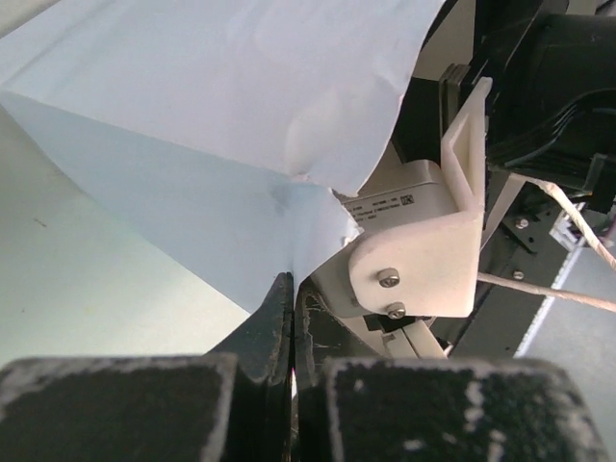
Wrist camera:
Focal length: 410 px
- camera depth of point (228, 310): 335 mm
- camera depth of point (359, 116): 105 mm
- farther target (point (42, 271), point (378, 320)): point (42, 271)
- depth to point (589, 356): 440 mm
- point (228, 310) to point (42, 271) dist: 140 mm
